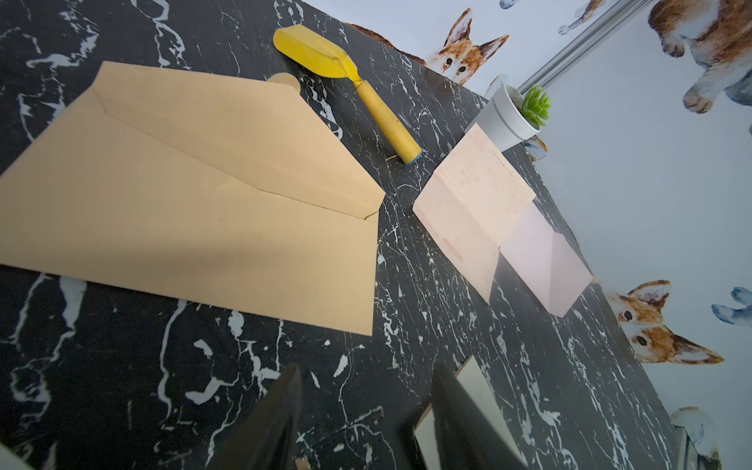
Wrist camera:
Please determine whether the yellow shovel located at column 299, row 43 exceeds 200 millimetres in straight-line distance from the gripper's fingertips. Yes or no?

Yes.

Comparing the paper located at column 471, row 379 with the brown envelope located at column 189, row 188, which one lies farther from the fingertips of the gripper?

The paper.

